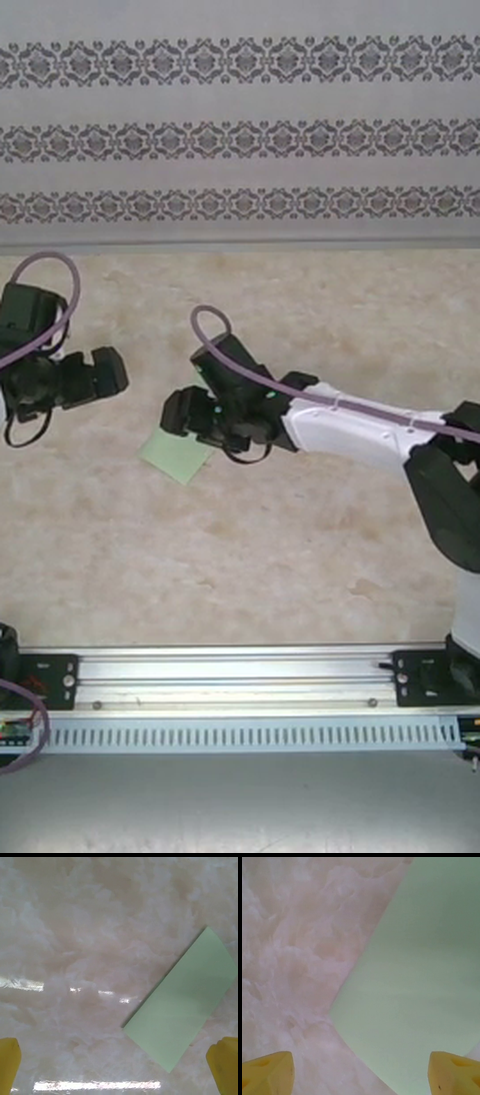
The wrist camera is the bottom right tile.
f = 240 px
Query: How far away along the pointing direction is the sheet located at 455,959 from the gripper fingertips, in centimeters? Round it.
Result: About 6 centimeters, forward only.
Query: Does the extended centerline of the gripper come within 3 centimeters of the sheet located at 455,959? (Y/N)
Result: N
